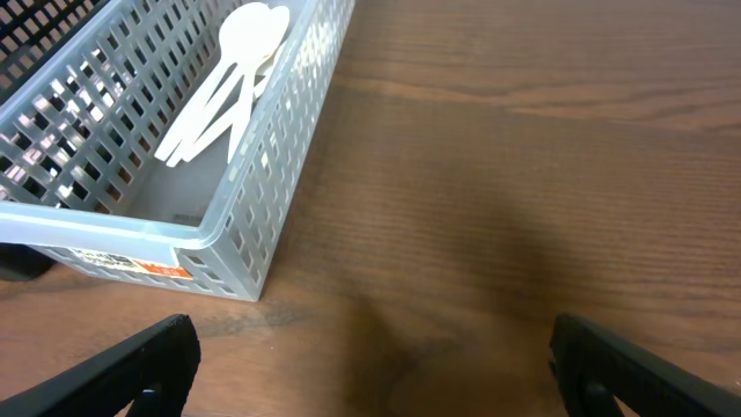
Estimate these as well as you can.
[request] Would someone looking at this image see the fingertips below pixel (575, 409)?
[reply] no
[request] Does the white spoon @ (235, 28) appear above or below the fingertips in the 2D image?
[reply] above
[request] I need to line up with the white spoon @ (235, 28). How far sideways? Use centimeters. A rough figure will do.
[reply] left 11
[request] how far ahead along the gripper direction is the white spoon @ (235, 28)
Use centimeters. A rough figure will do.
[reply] 27
